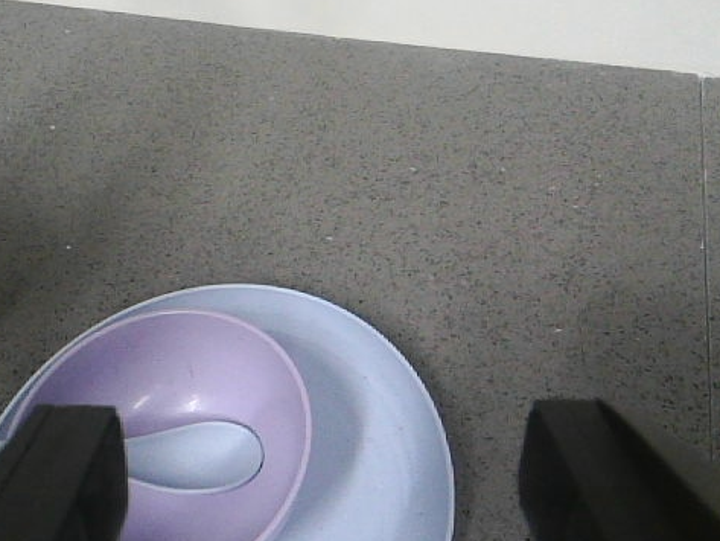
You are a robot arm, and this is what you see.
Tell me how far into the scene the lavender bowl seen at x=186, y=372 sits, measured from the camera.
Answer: Approximately 37.7 centimeters
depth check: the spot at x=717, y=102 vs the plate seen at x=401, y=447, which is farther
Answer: The spot at x=717, y=102
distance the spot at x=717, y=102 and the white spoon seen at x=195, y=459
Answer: Approximately 43.1 centimeters
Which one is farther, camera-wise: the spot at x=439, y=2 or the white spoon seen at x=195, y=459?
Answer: The spot at x=439, y=2
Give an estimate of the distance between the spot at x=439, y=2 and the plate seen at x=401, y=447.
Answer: Approximately 35.3 centimeters
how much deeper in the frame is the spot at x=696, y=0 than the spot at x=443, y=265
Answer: Approximately 6.9 centimeters
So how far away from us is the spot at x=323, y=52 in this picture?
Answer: Approximately 60.2 centimeters
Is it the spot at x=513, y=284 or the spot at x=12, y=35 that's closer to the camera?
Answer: The spot at x=513, y=284
